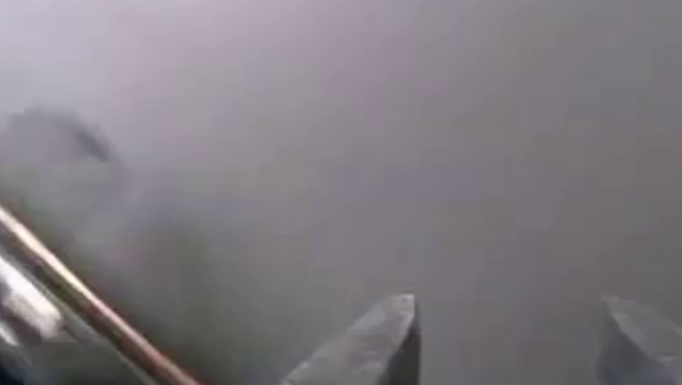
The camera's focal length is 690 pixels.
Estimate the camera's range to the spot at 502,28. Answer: 254 mm
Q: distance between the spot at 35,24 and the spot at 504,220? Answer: 213 mm
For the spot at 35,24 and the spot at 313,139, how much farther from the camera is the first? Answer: 46 mm
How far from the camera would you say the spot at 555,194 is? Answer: 237 mm
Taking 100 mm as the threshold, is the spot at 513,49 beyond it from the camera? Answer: yes
